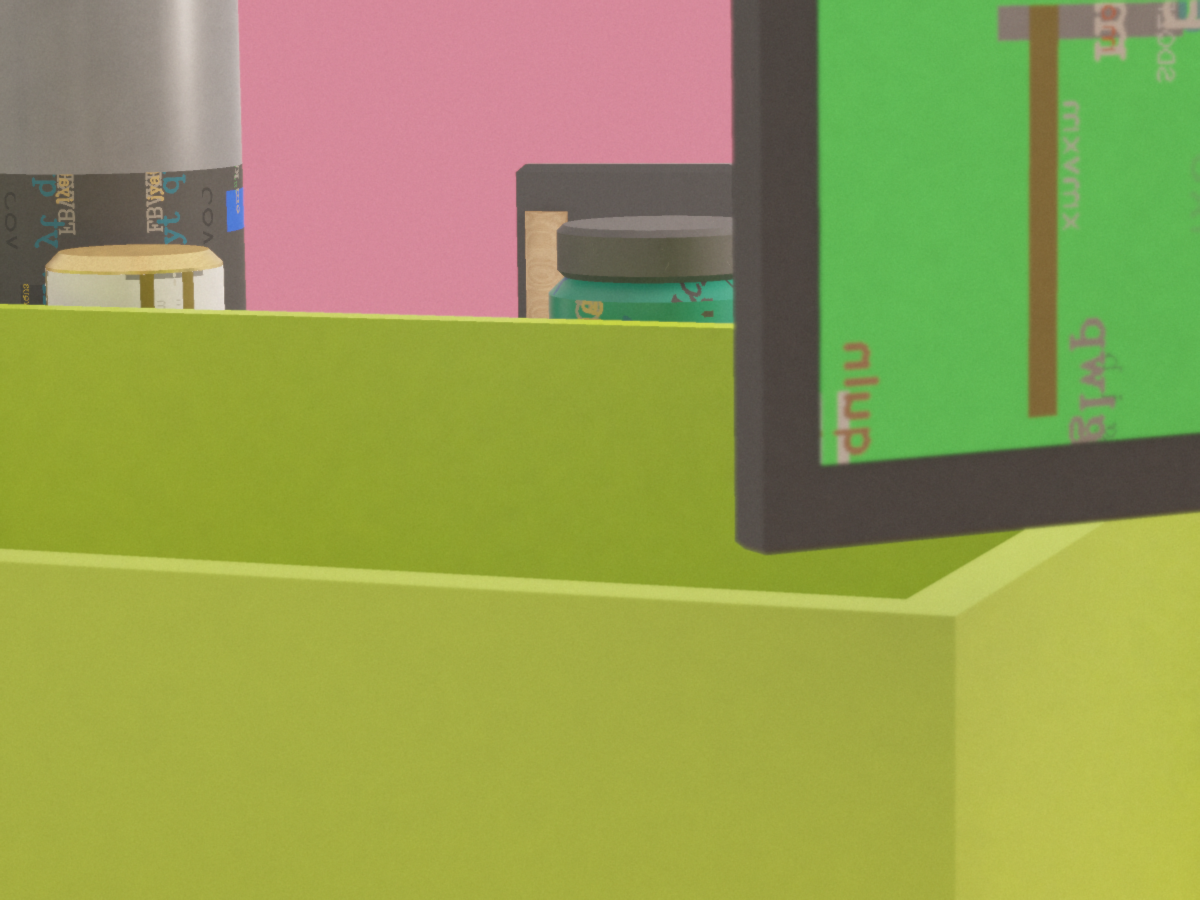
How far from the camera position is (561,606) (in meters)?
0.569

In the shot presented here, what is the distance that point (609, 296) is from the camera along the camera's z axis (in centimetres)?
101.3

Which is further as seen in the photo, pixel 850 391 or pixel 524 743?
pixel 524 743

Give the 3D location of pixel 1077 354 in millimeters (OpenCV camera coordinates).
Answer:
(67, -13, 503)

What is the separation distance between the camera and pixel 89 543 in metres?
1.050

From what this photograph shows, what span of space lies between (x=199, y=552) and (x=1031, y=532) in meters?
0.457

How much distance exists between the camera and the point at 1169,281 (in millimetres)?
509

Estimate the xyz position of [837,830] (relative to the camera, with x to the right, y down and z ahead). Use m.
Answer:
(0.037, 0.059, 0.557)

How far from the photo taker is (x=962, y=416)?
496 millimetres

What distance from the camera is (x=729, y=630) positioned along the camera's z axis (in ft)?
1.835

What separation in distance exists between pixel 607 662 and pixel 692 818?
2.8 cm

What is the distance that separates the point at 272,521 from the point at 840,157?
562 mm

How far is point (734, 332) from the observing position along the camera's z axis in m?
0.487

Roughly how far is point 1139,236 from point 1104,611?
14.2 cm

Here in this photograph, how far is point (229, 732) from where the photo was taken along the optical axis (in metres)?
0.595

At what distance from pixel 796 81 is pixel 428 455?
1.755 feet

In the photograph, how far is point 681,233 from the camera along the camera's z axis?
3.312ft

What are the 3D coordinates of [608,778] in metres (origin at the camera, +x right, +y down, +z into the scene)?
(0.001, 0.052, 0.570)

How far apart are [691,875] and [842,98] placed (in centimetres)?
14.4

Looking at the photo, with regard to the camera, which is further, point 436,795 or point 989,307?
point 436,795
